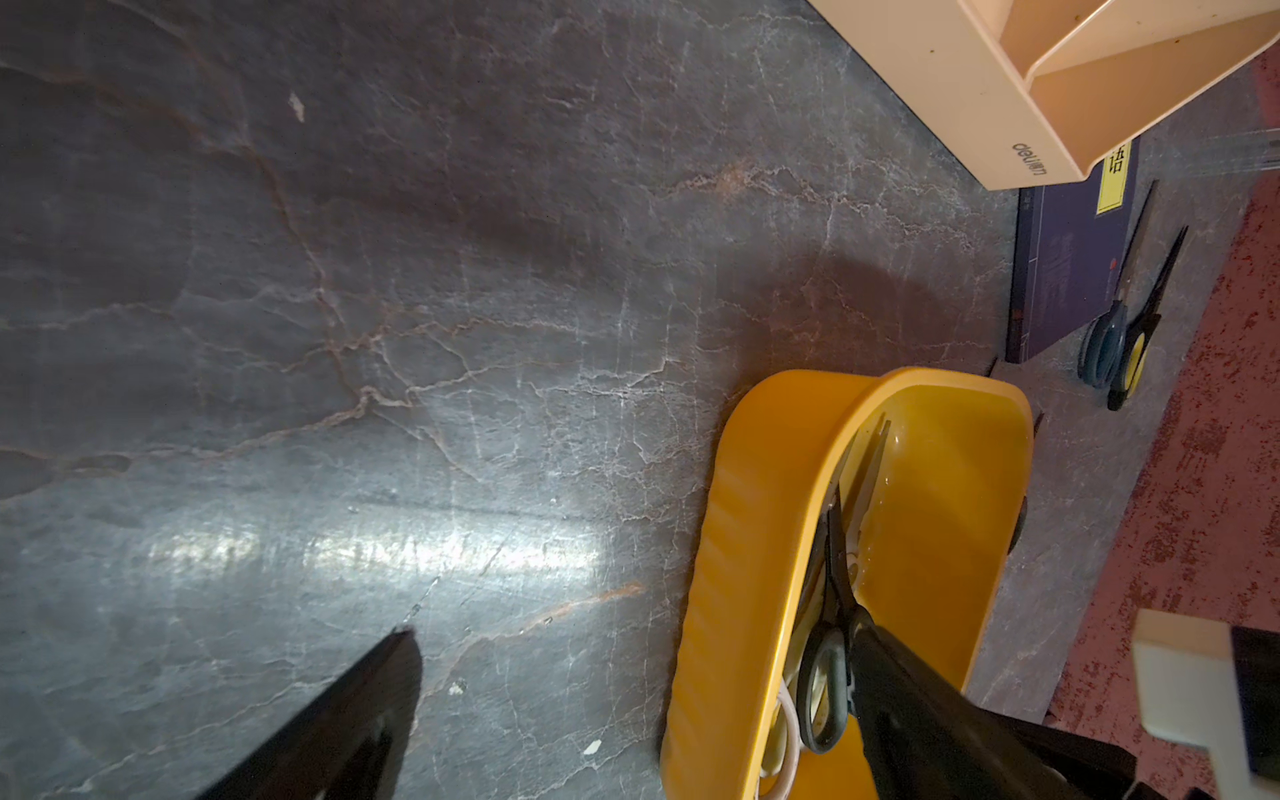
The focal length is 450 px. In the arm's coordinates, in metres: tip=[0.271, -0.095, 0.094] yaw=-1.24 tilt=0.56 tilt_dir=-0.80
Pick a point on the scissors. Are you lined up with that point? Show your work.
Scissors: pixel (824, 693)
Spot straight below the gripper: (524, 492)
Error right in the image ≈ 0.146 m
Error up in the image ≈ -0.132 m
Image right, in the arm's axes = (cos(yaw), sin(yaw)) = (cos(-1.24), sin(-1.24)) = (0.325, -0.946)
Image up, in the arm's axes = (-sin(yaw), cos(yaw)) = (0.946, 0.325)
Move = error right * image right + error up * image up = 0.146 * (0.325, -0.946) + (-0.132) * (0.946, 0.325) = (-0.077, -0.181) m
Goal = tip + move = (0.271, -0.095) + (-0.077, -0.181) = (0.194, -0.276) m
Length of the move = sqrt((-0.077)^2 + (-0.181)^2) = 0.197 m
Lined up (within 0.02 m)? 0.197 >= 0.02, so no
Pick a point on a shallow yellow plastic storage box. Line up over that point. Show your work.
Shallow yellow plastic storage box: pixel (940, 521)
Spot straight below the gripper: (524, 492)
Error right in the image ≈ 0.222 m
Error up in the image ≈ -0.052 m
Image right, in the arm's axes = (cos(yaw), sin(yaw)) = (cos(-1.24), sin(-1.24)) = (0.325, -0.946)
Image up, in the arm's axes = (-sin(yaw), cos(yaw)) = (0.946, 0.325)
Move = error right * image right + error up * image up = 0.222 * (0.325, -0.946) + (-0.052) * (0.946, 0.325) = (0.023, -0.227) m
Goal = tip + move = (0.271, -0.095) + (0.023, -0.227) = (0.294, -0.322) m
Length of the move = sqrt(0.023^2 + (-0.227)^2) = 0.228 m
Lined up before the move (within 0.02 m)? 0.228 >= 0.02, so no
